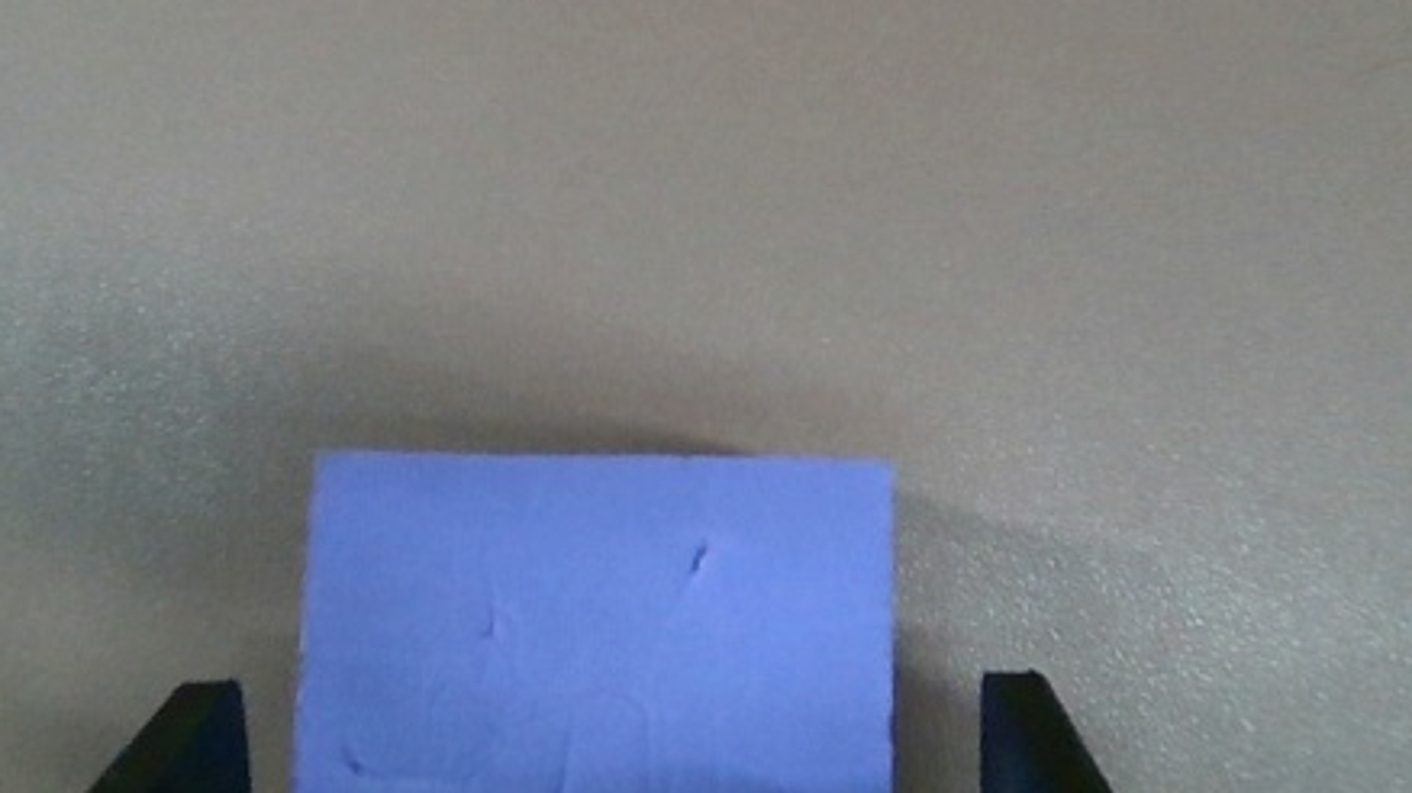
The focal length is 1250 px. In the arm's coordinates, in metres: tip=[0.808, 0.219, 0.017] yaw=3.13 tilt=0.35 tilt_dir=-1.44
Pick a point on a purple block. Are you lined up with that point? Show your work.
Purple block: pixel (598, 723)
Going straight down, the gripper lands at: (619, 694)
Offset right in the image: about 0.002 m
Offset up in the image: about 0.002 m
Image right, in the arm's axes = (cos(yaw), sin(yaw)) = (cos(3.13), sin(3.13)) = (-1.000, 0.012)
Image up, in the arm's axes = (-sin(yaw), cos(yaw)) = (-0.012, -1.000)
Move = offset right * image right + offset up * image up = 0.002 * (-1.000, 0.012) + 0.002 * (-0.012, -1.000) = (-0.002, -0.002) m
Target = tip + move = (0.808, 0.219) + (-0.002, -0.002) = (0.806, 0.217) m
Distance to move = sqrt((-0.002)^2 + (-0.002)^2) = 0.003 m
Lined up (within 0.02 m)? 0.003 < 0.02, so yes
